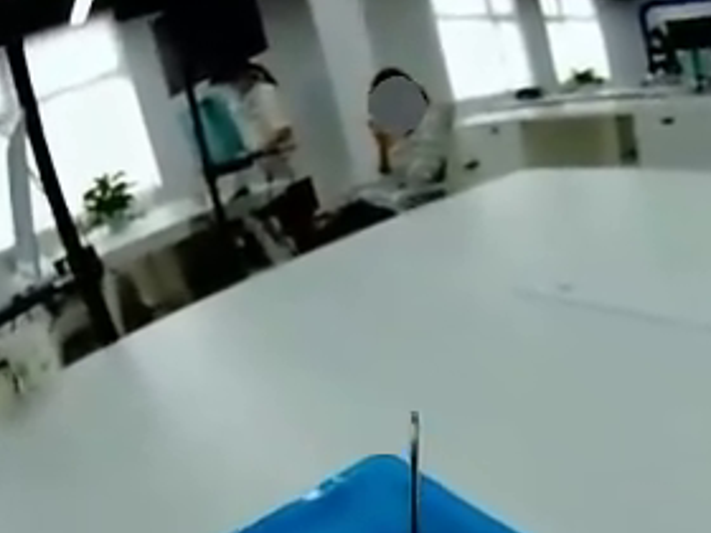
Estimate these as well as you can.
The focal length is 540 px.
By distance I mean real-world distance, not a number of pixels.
The distance of pixel (245,133) from pixel (181,145) is about 2.75 m.
Relative to the camera, pixel (603,521) sits at a depth of 0.21 m.
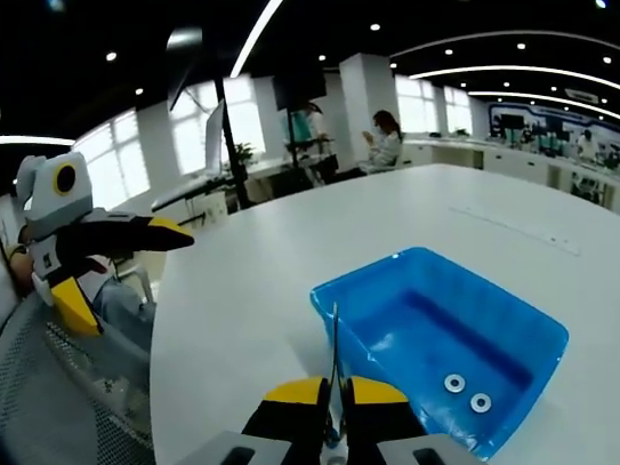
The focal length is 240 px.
The distance of pixel (154,178) from pixel (288,178) is about 2.72 m.
Relative to the camera, pixel (206,306) sits at a depth of 0.28 m.
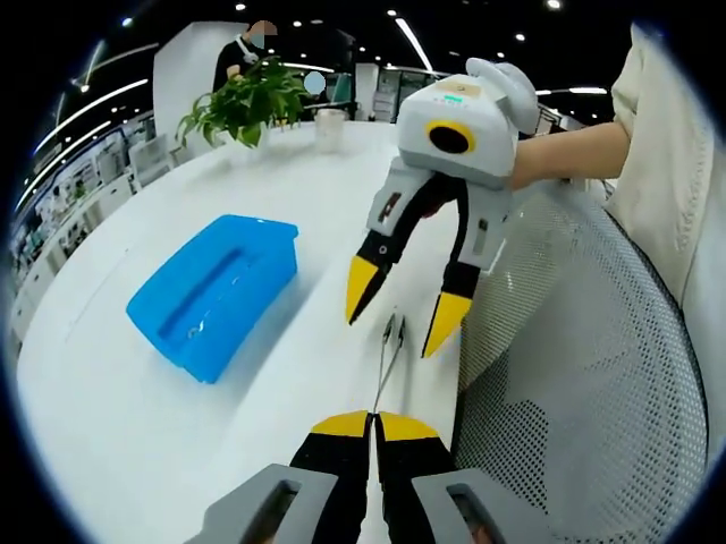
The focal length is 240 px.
The distance of pixel (298,128) from pixel (278,356) is about 1.42 m.
Relative to the camera, pixel (508,363) sits at a depth of 0.20 m.
